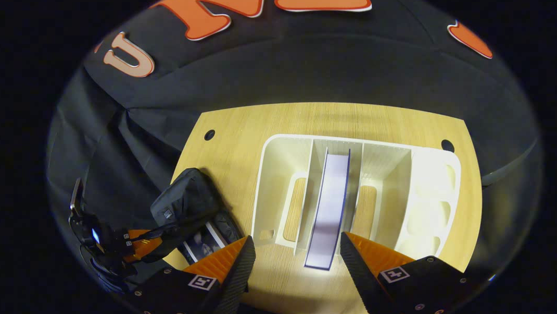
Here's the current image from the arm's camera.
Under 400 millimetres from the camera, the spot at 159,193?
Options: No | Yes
No
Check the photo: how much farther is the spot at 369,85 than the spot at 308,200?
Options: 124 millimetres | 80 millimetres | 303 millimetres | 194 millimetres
80 millimetres
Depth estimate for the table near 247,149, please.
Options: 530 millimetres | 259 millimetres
530 millimetres
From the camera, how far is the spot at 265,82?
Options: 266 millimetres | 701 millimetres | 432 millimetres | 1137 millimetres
432 millimetres
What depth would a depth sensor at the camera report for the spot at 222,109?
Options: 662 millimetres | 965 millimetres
662 millimetres
